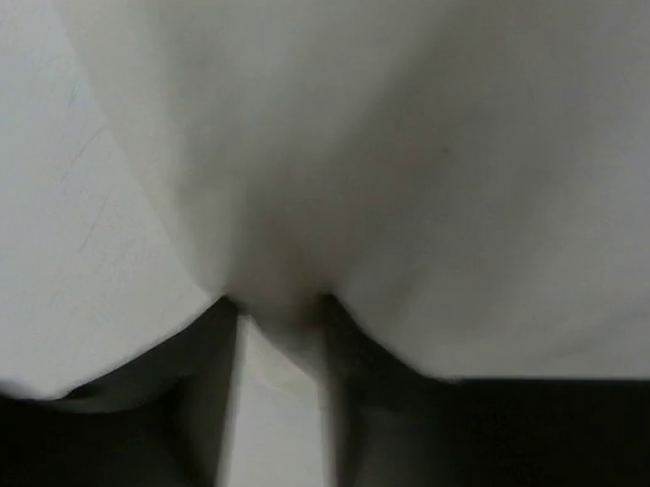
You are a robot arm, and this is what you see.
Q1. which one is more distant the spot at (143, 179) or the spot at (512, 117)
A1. spot at (143, 179)

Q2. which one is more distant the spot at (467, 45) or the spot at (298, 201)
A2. spot at (298, 201)

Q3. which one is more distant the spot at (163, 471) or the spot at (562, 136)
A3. spot at (562, 136)

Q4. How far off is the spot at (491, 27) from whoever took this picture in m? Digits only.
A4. 0.117

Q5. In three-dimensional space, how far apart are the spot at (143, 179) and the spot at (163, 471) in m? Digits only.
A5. 0.097

